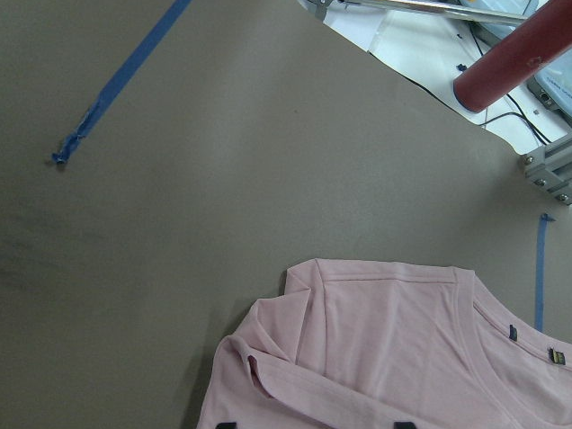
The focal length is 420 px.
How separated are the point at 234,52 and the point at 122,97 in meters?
0.102

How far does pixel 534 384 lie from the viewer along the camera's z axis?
1.118 ft

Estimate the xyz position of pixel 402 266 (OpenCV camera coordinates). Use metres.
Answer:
(0.092, 0.041, 0.329)

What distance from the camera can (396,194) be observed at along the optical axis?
1.167 ft

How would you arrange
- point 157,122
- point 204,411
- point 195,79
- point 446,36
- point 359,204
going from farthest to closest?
point 446,36 → point 359,204 → point 195,79 → point 157,122 → point 204,411

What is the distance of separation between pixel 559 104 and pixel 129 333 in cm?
77.5

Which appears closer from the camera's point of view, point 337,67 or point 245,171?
point 245,171

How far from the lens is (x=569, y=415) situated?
0.344 m

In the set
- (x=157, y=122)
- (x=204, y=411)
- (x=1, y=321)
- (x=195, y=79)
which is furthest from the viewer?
(x=195, y=79)

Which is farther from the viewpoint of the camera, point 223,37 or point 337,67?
point 337,67

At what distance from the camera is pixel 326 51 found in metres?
0.385

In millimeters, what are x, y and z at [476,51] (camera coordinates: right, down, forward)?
(314, -269, 691)

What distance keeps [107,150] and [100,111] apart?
0.029 m

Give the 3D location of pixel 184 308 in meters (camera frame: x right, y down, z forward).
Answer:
(-0.060, 0.056, 0.249)

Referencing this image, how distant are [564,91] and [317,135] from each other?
2.017ft

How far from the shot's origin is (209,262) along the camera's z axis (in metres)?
0.266

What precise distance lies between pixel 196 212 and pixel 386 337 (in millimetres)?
160

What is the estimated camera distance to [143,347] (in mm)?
232

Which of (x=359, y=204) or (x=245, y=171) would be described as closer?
(x=245, y=171)

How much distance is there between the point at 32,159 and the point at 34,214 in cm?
3.4

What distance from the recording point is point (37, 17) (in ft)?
0.911

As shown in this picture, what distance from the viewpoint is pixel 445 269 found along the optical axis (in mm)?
347

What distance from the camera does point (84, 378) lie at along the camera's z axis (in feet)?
0.705
